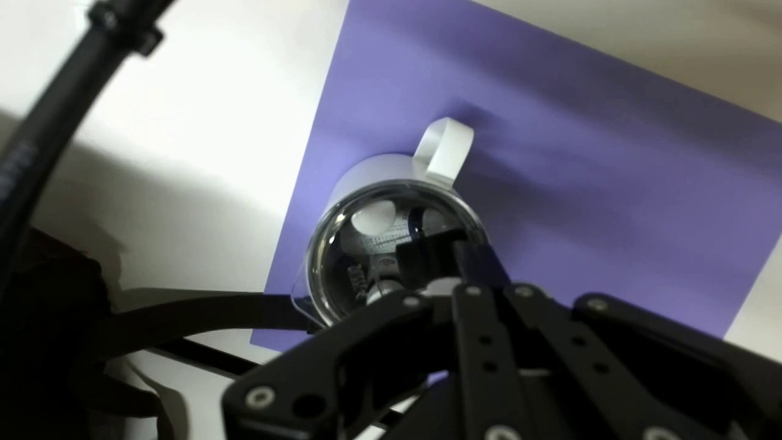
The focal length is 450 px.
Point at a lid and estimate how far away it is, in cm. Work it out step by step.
Pixel: (398, 211)
Opposite edges: (304, 276), (463, 203)
Span in pixels = √((463 − 304)² + (276 − 203)²) = 175 px
Actual span ≈ 7.9 cm
Depth = focal length × actual span ÷ span in pixels = 450 × 7.9 ÷ 175 = 20.3 cm
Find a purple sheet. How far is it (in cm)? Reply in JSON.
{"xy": [620, 181], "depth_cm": 29.6}
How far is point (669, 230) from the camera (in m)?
0.31
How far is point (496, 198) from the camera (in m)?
0.30
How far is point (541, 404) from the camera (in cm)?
8.7
